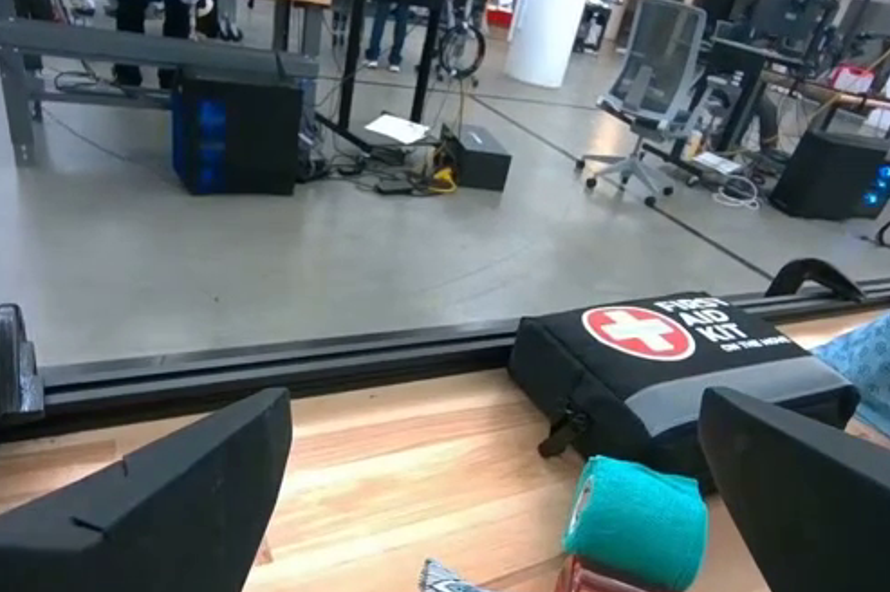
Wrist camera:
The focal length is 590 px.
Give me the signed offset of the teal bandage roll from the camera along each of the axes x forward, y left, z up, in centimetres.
[24.9, -8.1, -9.5]

